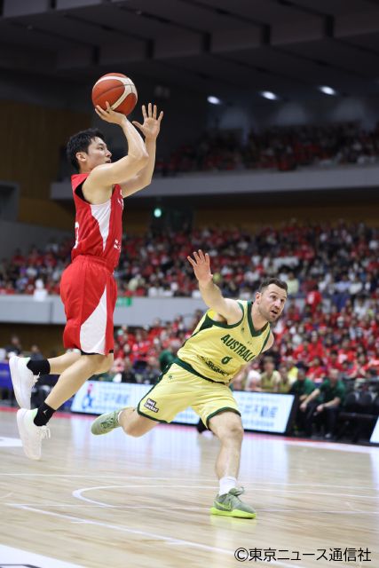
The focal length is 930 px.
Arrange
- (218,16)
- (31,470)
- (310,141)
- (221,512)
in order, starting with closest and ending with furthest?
1. (221,512)
2. (31,470)
3. (218,16)
4. (310,141)

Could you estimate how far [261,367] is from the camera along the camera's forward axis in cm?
2080

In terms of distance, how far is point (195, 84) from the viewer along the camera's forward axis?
131 feet

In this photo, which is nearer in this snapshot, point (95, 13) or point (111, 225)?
point (111, 225)

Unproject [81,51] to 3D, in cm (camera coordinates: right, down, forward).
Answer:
(-426, -917, 3666)

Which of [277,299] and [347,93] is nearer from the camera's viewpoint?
[277,299]

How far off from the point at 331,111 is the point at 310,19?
914cm

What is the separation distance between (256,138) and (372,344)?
18858 millimetres

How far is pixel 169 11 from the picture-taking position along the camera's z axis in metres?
30.9

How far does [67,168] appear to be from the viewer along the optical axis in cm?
4072

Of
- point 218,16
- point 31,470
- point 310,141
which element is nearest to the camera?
point 31,470

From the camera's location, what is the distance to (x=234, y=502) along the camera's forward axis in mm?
6812

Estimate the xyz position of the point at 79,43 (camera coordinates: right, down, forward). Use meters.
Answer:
(-4.22, -9.23, 35.69)

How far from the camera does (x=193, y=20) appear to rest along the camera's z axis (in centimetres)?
3181

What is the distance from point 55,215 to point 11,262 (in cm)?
375

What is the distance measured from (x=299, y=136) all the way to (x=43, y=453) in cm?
2856

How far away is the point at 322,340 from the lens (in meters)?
23.1

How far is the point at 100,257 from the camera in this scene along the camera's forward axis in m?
7.23

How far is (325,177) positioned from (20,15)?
39.6 feet

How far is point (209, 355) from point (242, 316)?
49 centimetres

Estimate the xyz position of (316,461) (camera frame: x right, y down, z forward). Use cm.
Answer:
(177, 248, 1297)

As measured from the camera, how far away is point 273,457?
1323cm

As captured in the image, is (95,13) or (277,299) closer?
(277,299)
